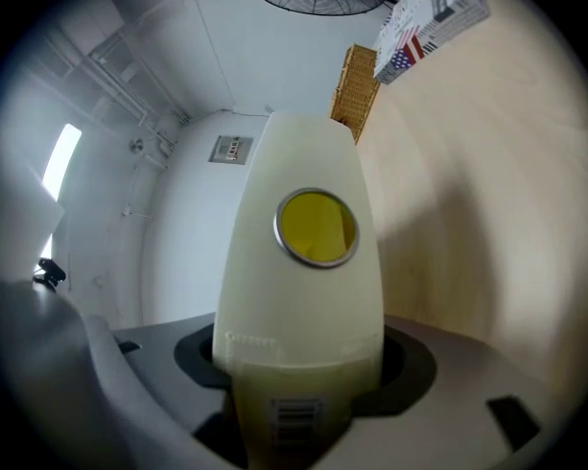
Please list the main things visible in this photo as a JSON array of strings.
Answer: ["cream-coloured bottle-like object with a yellow oval", "gripper fingers", "woven basket", "box with an American flag design", "pale wood-like surface", "white wall", "bright light", "dark round mesh object"]
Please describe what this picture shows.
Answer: The picture shows a gripper holding a cream-coloured, bottle-like object with a yellow oval on it, beside a pale wood-like surface in a room with white walls.
Looking at this photo, what's the depth of the spot at <211, 210> (meters)?
Answer: 1.71 m.
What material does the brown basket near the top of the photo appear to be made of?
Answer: The basket appears to be made of woven wicker or a similar natural fibre.
The spot at <210, 217> — depth (meters)?
Answer: 1.70 m.
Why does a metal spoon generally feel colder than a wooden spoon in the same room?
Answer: Metal conducts heat away from the hand more quickly than wood does.
Is the spot at <298, 318> less than 0.1 m out from the lens?
Answer: Yes.
Find the real distance, not the image one, between the spot at <210, 217> and the spot at <298, 318>. Use meters.
Answer: 1.97 m.
